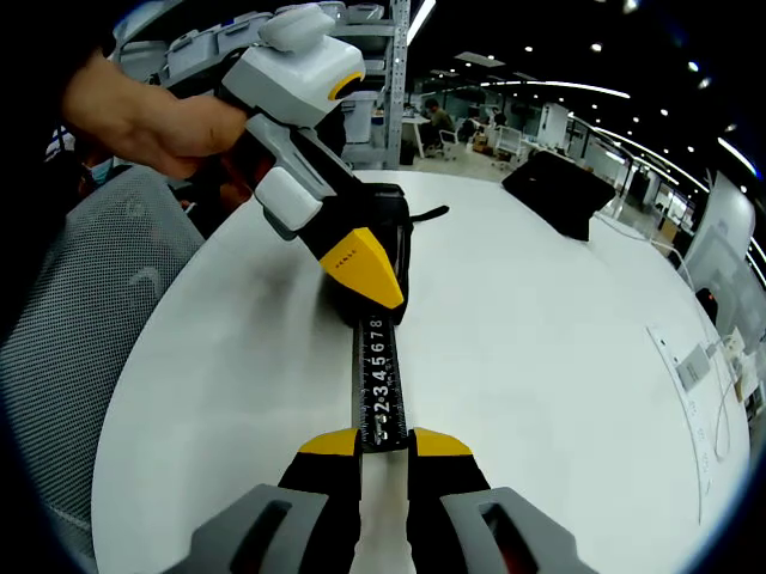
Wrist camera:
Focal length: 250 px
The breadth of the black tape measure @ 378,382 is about 0.9 inches.
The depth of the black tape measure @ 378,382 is 5.1 inches.
